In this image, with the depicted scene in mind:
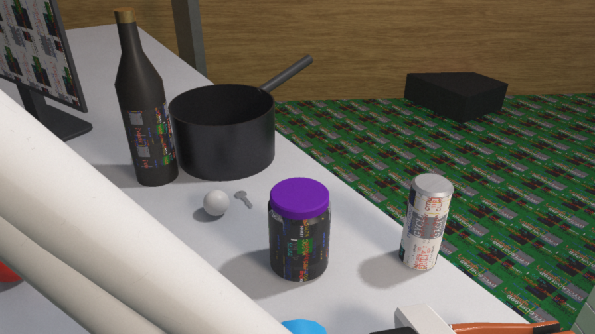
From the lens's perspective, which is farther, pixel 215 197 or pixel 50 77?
pixel 50 77

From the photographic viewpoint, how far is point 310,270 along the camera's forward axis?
558 millimetres

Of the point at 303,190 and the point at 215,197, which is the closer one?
the point at 303,190

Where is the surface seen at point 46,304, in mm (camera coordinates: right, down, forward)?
(-323, 177, 541)

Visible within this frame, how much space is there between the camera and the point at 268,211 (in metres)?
0.539

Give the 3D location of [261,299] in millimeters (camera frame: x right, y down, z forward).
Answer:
(-46, 173, 549)

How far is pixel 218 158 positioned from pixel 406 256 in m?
0.364

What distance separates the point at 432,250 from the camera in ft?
1.869

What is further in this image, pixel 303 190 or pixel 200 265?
pixel 303 190

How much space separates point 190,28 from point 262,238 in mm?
1591

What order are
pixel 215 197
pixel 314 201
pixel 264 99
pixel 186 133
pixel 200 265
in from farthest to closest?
pixel 264 99, pixel 186 133, pixel 215 197, pixel 314 201, pixel 200 265

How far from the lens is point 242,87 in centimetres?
88.2

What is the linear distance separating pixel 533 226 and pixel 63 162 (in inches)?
87.82

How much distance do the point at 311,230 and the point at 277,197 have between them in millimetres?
59

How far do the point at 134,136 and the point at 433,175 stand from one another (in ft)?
1.590

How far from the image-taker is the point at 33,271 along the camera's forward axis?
235 millimetres

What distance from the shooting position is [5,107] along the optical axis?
0.687 ft

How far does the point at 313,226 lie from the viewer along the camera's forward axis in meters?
0.520

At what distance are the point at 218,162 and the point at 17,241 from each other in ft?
1.762

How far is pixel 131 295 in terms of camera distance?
256mm

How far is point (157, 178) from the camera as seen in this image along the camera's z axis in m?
0.758

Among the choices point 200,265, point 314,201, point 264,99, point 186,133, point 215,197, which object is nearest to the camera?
point 200,265

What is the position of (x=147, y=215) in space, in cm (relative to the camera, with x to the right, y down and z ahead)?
(-9.5, 3.1, 26.6)
